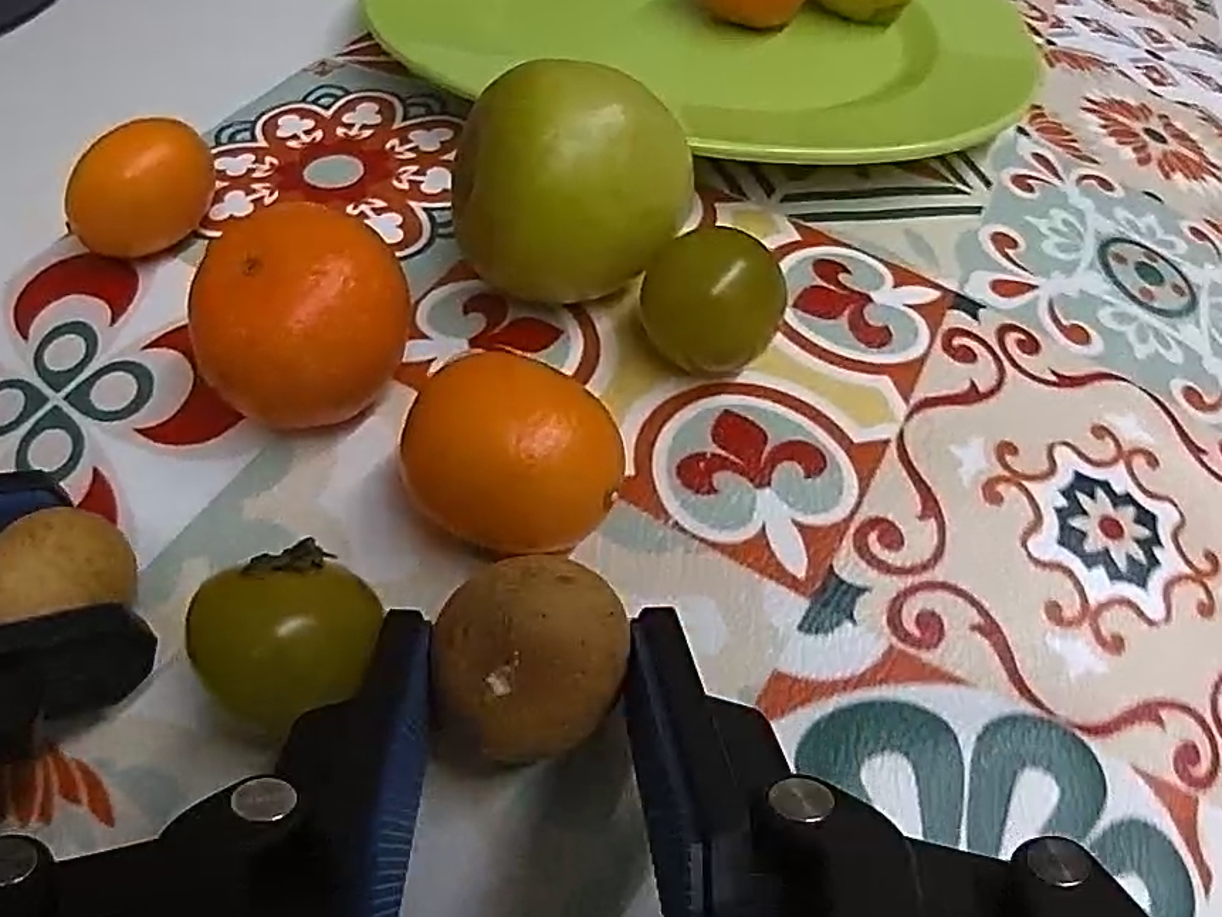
Towing the small green fruit at <713, 300> and the brown round fruit at <532, 655> away from the lens together, is the brown round fruit at <532, 655> the trailing one?
yes
Sweeping a sheet leftward across the whole view, which ends up covered last: the brown round fruit at <532, 655> or the green persimmon?
the green persimmon
For the slowest grab of the green persimmon, should the gripper parked at the right or left edge of the picture be used?
right
Of the small green fruit at <713, 300> and the brown round fruit at <532, 655>, is the small green fruit at <713, 300> the one that isn't nearer the camera?
yes
